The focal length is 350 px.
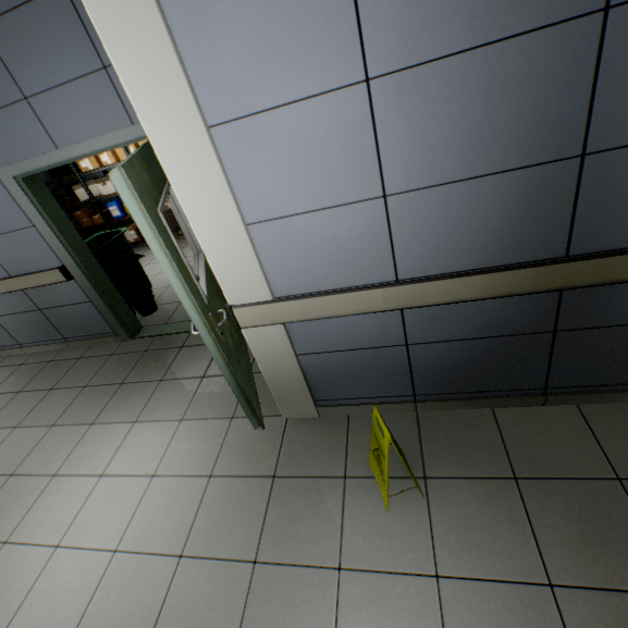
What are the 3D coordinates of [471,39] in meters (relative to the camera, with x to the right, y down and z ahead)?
(0.58, -1.01, 1.26)

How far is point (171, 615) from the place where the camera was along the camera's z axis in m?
1.97

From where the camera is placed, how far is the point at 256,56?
1.37 meters

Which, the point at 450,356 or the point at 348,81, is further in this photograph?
the point at 450,356

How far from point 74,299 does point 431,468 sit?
166 inches

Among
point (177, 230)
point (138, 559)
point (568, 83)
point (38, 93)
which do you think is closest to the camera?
point (568, 83)

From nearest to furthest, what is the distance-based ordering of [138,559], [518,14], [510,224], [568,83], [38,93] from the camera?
1. [518,14]
2. [568,83]
3. [510,224]
4. [138,559]
5. [38,93]

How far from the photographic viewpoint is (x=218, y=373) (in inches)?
136

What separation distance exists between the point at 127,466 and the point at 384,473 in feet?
6.94

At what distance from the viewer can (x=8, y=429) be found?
3618mm

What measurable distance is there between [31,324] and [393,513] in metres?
4.93

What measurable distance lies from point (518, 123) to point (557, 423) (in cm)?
183

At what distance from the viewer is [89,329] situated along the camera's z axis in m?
4.40

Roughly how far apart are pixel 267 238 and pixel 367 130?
0.74 metres

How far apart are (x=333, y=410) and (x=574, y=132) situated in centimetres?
216

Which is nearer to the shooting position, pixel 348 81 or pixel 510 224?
pixel 348 81

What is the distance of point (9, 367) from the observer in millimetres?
4668

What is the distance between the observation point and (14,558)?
8.08 ft

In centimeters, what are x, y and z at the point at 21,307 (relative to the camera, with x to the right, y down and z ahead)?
(-369, -9, 432)

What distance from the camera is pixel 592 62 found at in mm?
1257

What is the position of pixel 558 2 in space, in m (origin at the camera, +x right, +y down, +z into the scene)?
(0.84, -1.07, 1.17)

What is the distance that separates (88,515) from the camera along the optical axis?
259 cm
